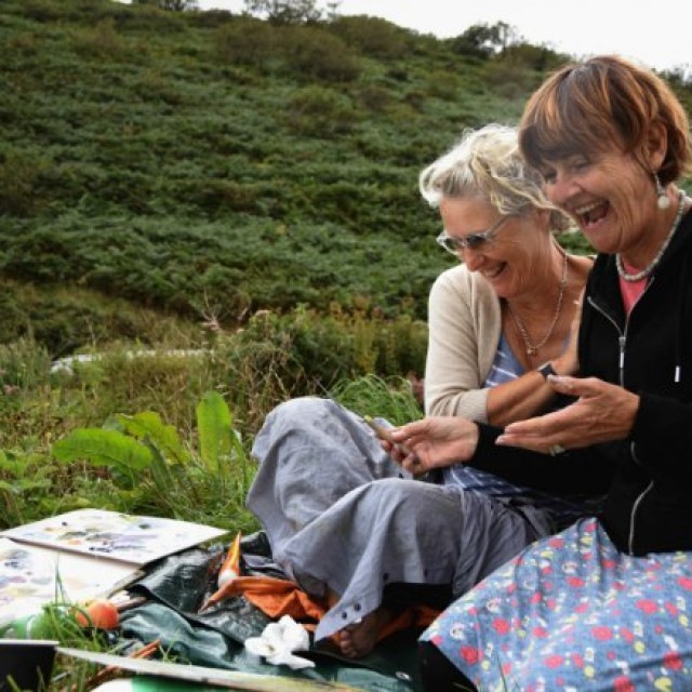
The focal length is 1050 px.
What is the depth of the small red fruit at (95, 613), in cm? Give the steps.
Endpoints: (75, 615), (119, 615)
Actual size ≈ 11.9 cm
Apparent size = 119 − 75 = 44 px
Depth = focal length × actual size ÷ apparent size = 1050 × 11.9 ÷ 44 = 284.0 cm
